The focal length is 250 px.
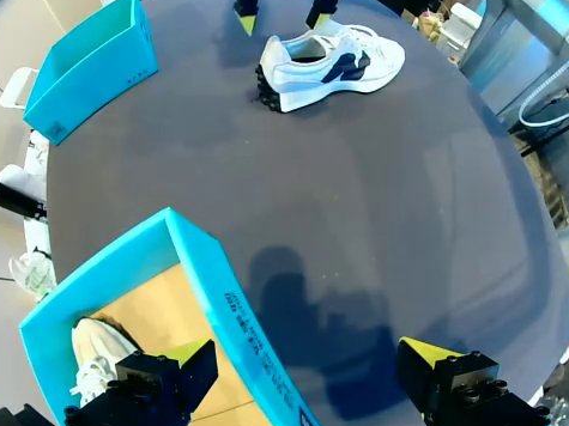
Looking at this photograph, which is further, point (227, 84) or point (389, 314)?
point (227, 84)

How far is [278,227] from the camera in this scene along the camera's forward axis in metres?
0.335

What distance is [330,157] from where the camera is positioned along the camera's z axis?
36.5cm

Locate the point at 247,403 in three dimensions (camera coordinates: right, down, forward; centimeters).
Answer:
(-5.6, 24.8, 26.3)

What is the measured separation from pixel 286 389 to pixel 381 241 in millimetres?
227

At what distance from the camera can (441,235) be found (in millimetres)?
329

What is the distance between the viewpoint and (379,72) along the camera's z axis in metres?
0.371

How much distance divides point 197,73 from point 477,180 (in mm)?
562

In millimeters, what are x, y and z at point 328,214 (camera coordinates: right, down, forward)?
(60, 2, 339)

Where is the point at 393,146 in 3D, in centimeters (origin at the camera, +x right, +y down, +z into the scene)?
(17.1, -11.1, 37.1)

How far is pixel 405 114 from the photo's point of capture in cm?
39.2

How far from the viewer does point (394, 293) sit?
306mm

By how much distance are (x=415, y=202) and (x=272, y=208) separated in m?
0.210

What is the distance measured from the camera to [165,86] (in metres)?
0.422

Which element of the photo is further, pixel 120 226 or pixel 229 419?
pixel 120 226

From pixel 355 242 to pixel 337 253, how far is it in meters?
0.029

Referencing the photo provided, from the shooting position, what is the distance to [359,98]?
400 millimetres

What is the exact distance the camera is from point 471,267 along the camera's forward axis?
0.313m

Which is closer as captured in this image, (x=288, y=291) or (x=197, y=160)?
(x=288, y=291)

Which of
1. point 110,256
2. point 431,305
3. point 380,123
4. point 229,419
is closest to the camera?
point 110,256

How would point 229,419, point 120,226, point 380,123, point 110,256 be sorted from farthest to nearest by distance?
1. point 380,123
2. point 120,226
3. point 229,419
4. point 110,256

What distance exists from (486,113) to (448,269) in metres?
0.398

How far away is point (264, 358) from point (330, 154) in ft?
0.938
